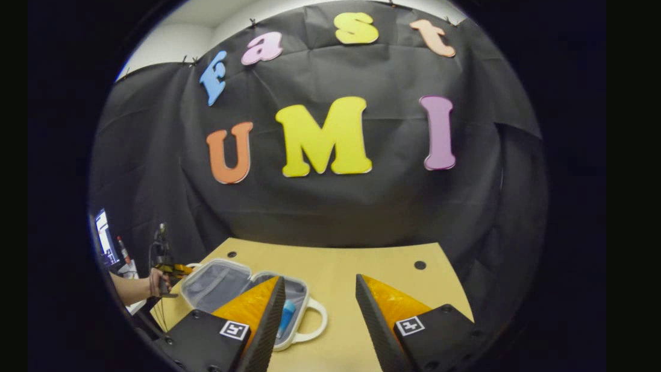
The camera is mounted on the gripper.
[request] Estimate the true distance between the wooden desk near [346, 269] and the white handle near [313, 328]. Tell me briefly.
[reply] 327 millimetres or so.
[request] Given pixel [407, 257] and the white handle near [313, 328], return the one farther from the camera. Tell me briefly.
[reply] Pixel [407, 257] is the more distant one.
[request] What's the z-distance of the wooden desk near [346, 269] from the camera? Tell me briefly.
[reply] That's 731 millimetres.
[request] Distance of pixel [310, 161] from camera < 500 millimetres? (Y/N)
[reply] N.
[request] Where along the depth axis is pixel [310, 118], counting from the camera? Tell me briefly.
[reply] It's roughly 779 millimetres from the lens.
